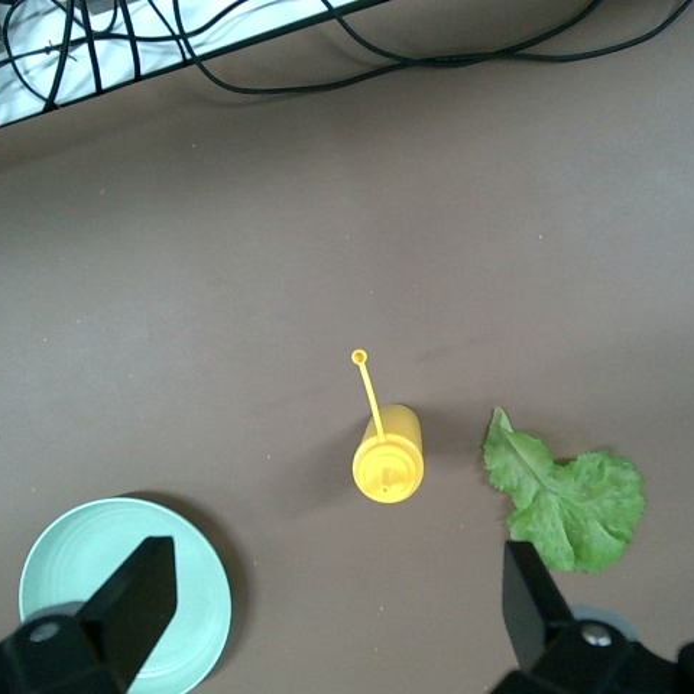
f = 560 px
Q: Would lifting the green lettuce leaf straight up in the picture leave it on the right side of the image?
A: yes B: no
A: A
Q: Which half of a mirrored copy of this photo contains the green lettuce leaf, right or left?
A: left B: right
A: A
